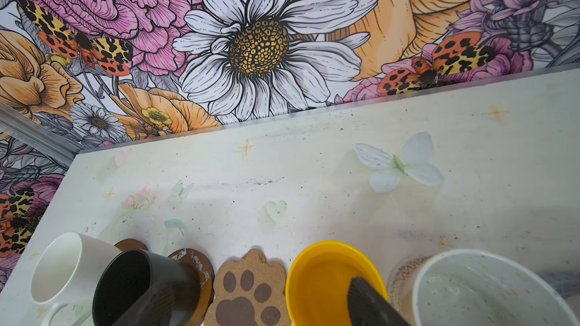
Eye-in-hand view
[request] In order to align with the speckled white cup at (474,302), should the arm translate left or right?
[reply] right
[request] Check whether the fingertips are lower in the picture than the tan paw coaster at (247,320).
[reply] no
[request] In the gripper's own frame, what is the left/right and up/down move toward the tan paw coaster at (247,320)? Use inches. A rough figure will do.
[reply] left: 1 inch, then down: 8 inches
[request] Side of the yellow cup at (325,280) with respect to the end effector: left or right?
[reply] right
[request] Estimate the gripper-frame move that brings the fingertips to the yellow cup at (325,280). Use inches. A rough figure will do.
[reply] right: 3 inches / down: 6 inches / forward: 5 inches
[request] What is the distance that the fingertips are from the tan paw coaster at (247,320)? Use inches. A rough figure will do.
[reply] 9 inches
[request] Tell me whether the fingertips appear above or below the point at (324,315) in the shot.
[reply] above
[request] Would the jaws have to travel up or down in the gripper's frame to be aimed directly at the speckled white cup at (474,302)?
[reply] down
